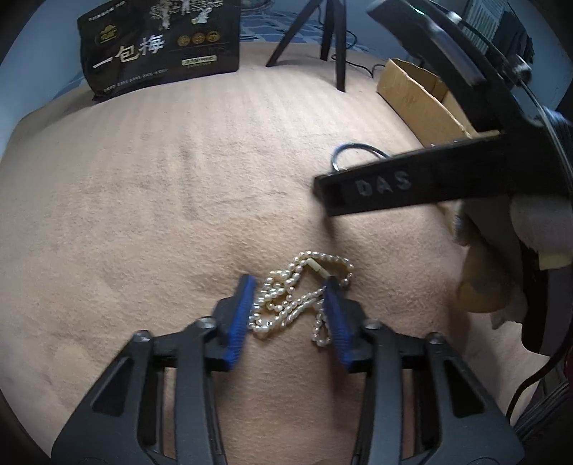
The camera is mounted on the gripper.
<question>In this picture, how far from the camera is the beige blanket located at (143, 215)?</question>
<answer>Around 12.9 centimeters</answer>
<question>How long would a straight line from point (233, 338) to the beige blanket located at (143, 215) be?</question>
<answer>Around 10.9 centimeters</answer>
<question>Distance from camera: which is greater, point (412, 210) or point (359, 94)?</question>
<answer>Point (359, 94)</answer>
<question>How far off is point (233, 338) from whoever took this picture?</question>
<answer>Around 7.2 centimeters</answer>
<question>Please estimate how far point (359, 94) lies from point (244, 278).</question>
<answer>Around 29.1 centimeters</answer>
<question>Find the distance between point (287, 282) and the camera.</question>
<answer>Around 12.1 centimeters</answer>
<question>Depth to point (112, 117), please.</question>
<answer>Around 17.8 centimeters</answer>
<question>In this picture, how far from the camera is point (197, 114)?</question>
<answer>Around 18.7 centimeters</answer>
